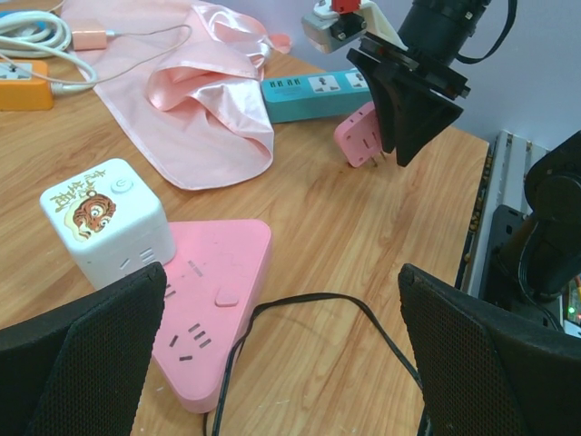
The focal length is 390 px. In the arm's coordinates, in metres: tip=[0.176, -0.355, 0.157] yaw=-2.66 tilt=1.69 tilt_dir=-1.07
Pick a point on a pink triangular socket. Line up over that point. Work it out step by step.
Pink triangular socket: pixel (221, 291)
Where the gripper would land: (238, 416)
Offset right in the picture ≈ -0.022 m
Offset up in the picture ≈ 0.061 m
Picture right, in the arm's axes = (cos(yaw), sin(yaw)) = (cos(-2.66), sin(-2.66)) = (-0.886, -0.463)
Picture up, in the arm's axes = (-sin(yaw), cos(yaw)) = (0.463, -0.886)
Move = offset right × picture right + offset up × picture up = -0.022 × (-0.886, -0.463) + 0.061 × (0.463, -0.886) = (0.048, -0.044) m
Target = tip + move = (0.176, -0.355) + (0.048, -0.044) = (0.224, -0.399) m
Distance to move = √(0.048² + (-0.044)²) = 0.065 m
Lined up to begin with (within 0.02 m)? 0.065 ≥ 0.02, so no
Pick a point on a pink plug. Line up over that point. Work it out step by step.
Pink plug: pixel (359, 134)
Where the gripper would land: (238, 416)
Offset right in the picture ≈ 0.099 m
Offset up in the picture ≈ 0.284 m
Picture right, in the arm's axes = (cos(yaw), sin(yaw)) = (cos(-2.66), sin(-2.66)) = (-0.886, -0.463)
Picture up, in the arm's axes = (-sin(yaw), cos(yaw)) = (0.463, -0.886)
Move = offset right × picture right + offset up × picture up = 0.099 × (-0.886, -0.463) + 0.284 × (0.463, -0.886) = (0.044, -0.297) m
Target = tip + move = (0.176, -0.355) + (0.044, -0.297) = (0.220, -0.652) m
Distance to move = √(0.044² + (-0.297)²) = 0.300 m
Lined up to begin with (within 0.02 m)? 0.300 ≥ 0.02, so no
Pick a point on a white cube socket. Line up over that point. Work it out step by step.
White cube socket: pixel (103, 218)
Where the gripper would land: (238, 416)
Offset right in the picture ≈ -0.093 m
Offset up in the picture ≈ 0.064 m
Picture right, in the arm's axes = (cos(yaw), sin(yaw)) = (cos(-2.66), sin(-2.66)) = (-0.886, -0.463)
Picture up, in the arm's axes = (-sin(yaw), cos(yaw)) = (0.463, -0.886)
Move = offset right × picture right + offset up × picture up = -0.093 × (-0.886, -0.463) + 0.064 × (0.463, -0.886) = (0.112, -0.014) m
Target = tip + move = (0.176, -0.355) + (0.112, -0.014) = (0.288, -0.369) m
Distance to move = √(0.112² + (-0.014)²) = 0.113 m
Lined up to begin with (within 0.02 m)? 0.113 ≥ 0.02, so no
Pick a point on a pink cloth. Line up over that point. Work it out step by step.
Pink cloth: pixel (199, 91)
Where the gripper would land: (238, 416)
Offset right in the picture ≈ -0.082 m
Offset up in the picture ≈ 0.320 m
Picture right, in the arm's axes = (cos(yaw), sin(yaw)) = (cos(-2.66), sin(-2.66)) = (-0.886, -0.463)
Picture up, in the arm's axes = (-sin(yaw), cos(yaw)) = (0.463, -0.886)
Move = offset right × picture right + offset up × picture up = -0.082 × (-0.886, -0.463) + 0.320 × (0.463, -0.886) = (0.221, -0.246) m
Target = tip + move = (0.176, -0.355) + (0.221, -0.246) = (0.397, -0.601) m
Distance to move = √(0.221² + (-0.246)²) = 0.331 m
Lined up to begin with (within 0.02 m)? 0.331 ≥ 0.02, so no
